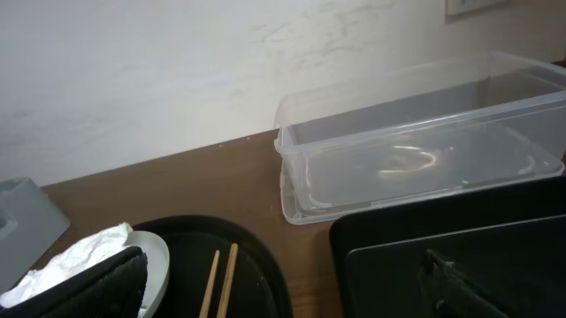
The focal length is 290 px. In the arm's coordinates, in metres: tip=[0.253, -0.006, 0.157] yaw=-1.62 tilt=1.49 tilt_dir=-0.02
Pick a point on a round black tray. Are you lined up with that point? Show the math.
Round black tray: pixel (195, 234)
Where the gripper would land if lowered straight down: below the picture
Offset right in the picture: about -0.160 m
Offset up in the picture: about 0.212 m
Picture right, in the arm's axes = (cos(yaw), sin(yaw)) = (cos(-1.62), sin(-1.62)) = (-0.049, -0.999)
Picture up, in the arm's axes = (-sin(yaw), cos(yaw)) = (0.999, -0.049)
Move = offset right * picture right + offset up * picture up = -0.160 * (-0.049, -0.999) + 0.212 * (0.999, -0.049) = (0.220, 0.149) m
New position = tip + move = (0.253, -0.006) + (0.220, 0.149) = (0.473, 0.143) m
Length of the move = sqrt(0.220^2 + 0.149^2) = 0.266 m
Lined up (within 0.02 m)? 0.266 >= 0.02, so no
